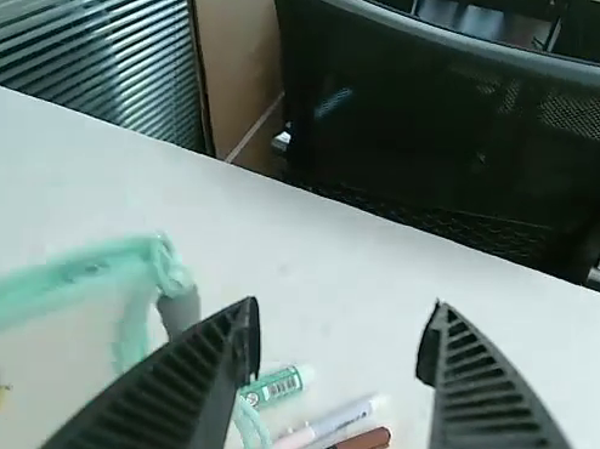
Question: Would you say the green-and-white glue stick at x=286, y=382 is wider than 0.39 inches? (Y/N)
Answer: Y

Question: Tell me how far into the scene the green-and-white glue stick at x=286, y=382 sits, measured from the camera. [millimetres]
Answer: ~396 millimetres

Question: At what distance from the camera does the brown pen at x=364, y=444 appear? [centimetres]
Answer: ~37.1 centimetres

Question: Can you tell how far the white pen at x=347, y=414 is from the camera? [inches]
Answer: ~15.5 inches

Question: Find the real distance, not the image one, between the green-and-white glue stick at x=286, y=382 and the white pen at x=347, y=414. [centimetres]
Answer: ~4.9 centimetres

